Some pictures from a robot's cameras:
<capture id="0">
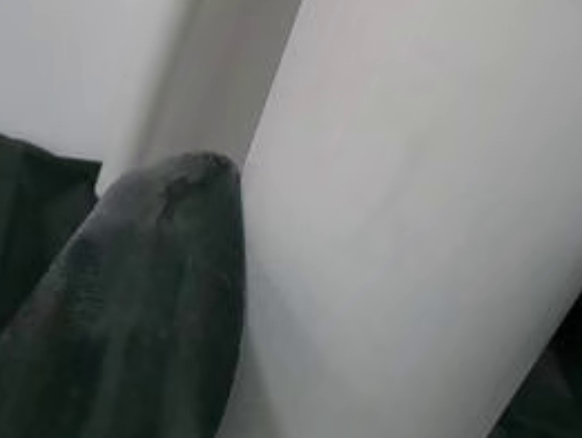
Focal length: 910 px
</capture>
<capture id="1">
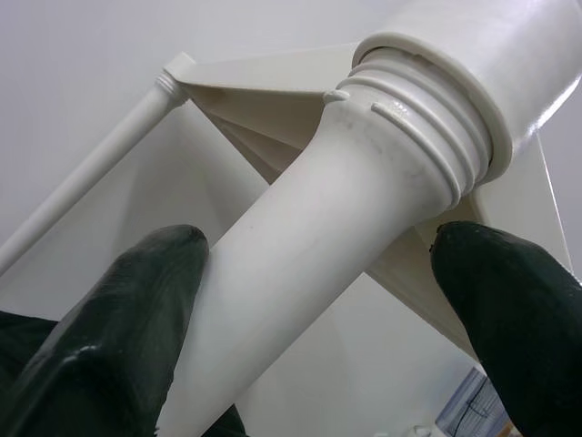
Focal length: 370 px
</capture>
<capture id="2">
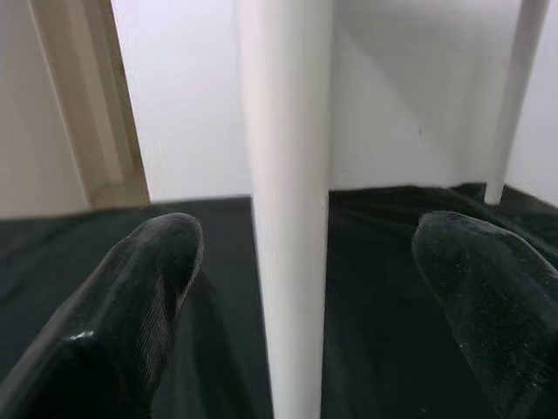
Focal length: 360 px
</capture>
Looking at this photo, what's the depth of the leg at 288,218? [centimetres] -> Roughly 15 centimeters
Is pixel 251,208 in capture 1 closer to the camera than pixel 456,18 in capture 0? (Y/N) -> N
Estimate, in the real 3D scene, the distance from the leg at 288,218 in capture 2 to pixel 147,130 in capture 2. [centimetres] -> Roughly 52 centimeters
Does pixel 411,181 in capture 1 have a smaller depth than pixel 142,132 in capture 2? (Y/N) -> Y
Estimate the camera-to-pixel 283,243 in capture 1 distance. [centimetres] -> Roughly 8 centimeters
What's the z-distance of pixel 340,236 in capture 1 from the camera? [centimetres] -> Roughly 8 centimeters
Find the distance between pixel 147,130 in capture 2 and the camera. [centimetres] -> Roughly 59 centimeters
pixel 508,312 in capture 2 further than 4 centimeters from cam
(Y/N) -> Y
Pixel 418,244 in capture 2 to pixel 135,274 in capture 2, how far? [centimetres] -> Roughly 7 centimeters
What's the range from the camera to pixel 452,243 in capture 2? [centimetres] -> Roughly 8 centimeters
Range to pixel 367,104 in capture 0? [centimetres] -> Roughly 7 centimeters
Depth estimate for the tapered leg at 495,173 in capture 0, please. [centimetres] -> Roughly 7 centimeters
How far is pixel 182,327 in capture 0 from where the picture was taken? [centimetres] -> Roughly 7 centimeters
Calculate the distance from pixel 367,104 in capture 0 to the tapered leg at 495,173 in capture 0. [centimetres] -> Roughly 1 centimeter
